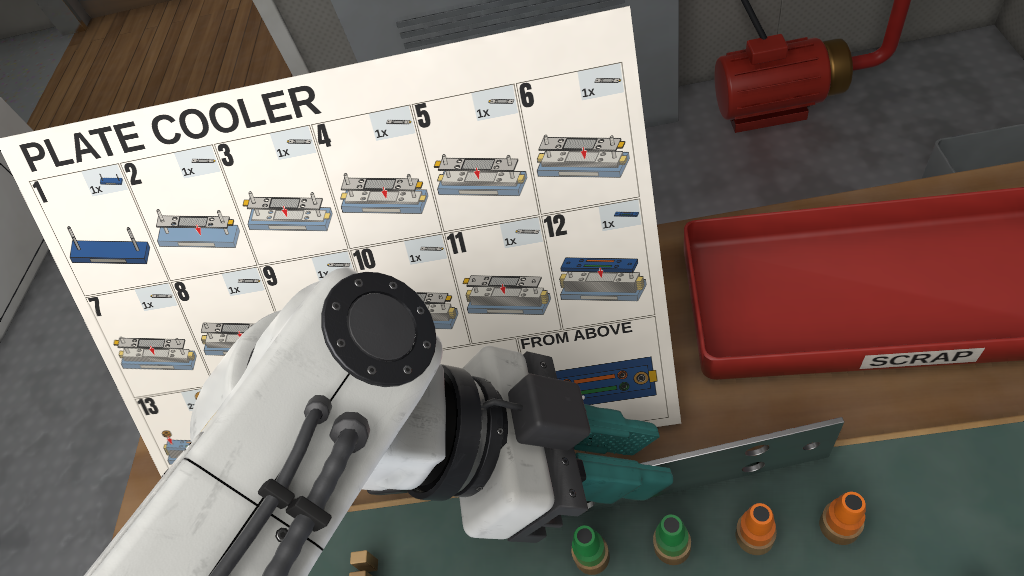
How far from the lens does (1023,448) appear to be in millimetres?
468

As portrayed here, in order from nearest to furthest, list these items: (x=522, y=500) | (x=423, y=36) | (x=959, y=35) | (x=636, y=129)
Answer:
1. (x=522, y=500)
2. (x=636, y=129)
3. (x=423, y=36)
4. (x=959, y=35)

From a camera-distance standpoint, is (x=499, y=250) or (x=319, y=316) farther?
(x=499, y=250)

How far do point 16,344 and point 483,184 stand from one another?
2.071 meters

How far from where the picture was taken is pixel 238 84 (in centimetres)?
253.9

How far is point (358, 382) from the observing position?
24.4 cm

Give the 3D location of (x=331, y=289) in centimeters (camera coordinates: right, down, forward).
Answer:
(-6.5, 0.1, 25.2)

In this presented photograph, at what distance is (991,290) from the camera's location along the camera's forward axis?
0.547 meters

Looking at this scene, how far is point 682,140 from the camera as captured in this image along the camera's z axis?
195.0cm

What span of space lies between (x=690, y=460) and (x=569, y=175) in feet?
0.660

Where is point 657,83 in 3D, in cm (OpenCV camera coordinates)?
(39.3, -55.2, 188.4)

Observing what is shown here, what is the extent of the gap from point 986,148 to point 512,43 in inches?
63.69

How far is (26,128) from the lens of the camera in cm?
216.0

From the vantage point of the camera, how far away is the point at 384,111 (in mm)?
444

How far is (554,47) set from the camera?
42.5 cm

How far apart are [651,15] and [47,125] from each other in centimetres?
227.7

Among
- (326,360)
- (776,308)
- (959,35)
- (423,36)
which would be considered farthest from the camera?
(959,35)

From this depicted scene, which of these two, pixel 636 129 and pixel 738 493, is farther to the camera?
pixel 738 493

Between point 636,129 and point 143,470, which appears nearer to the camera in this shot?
point 636,129

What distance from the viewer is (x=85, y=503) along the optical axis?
163.4 cm

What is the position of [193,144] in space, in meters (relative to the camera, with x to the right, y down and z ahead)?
(-0.209, -0.094, 0.458)

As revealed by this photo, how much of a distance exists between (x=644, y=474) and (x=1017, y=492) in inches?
9.95

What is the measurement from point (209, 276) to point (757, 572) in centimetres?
42.4
